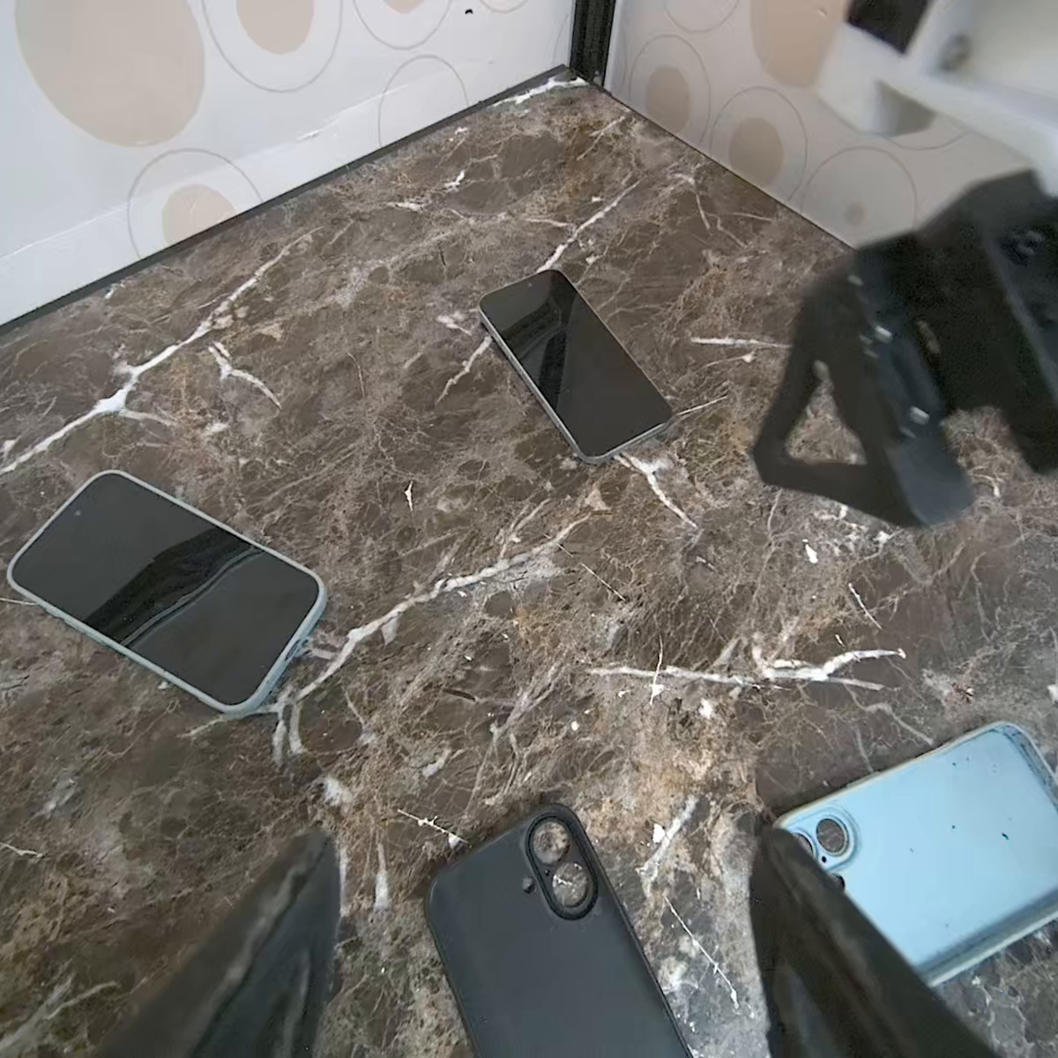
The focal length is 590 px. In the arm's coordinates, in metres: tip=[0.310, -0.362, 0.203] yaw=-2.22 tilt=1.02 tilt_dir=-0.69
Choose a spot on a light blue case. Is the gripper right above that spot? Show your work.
Light blue case: at (958, 852)
Spot straight below the gripper: (511, 903)
Error right in the picture ≈ 0.209 m
Error up in the picture ≈ 0.016 m
Picture right, in the arm's axes = (cos(yaw), sin(yaw)) = (cos(-2.22), sin(-2.22)) = (-0.605, -0.797)
Picture up, in the arm's axes = (-sin(yaw), cos(yaw)) = (0.797, -0.605)
Move = error right × picture right + error up × picture up = 0.209 × (-0.605, -0.797) + 0.016 × (0.797, -0.605) = (-0.114, -0.176) m
New position = tip + move = (0.310, -0.362) + (-0.114, -0.176) = (0.196, -0.538) m
Distance to move = √((-0.114)² + (-0.176)²) = 0.210 m
Lined up (within 0.02 m)? 0.210 ≥ 0.02, so no
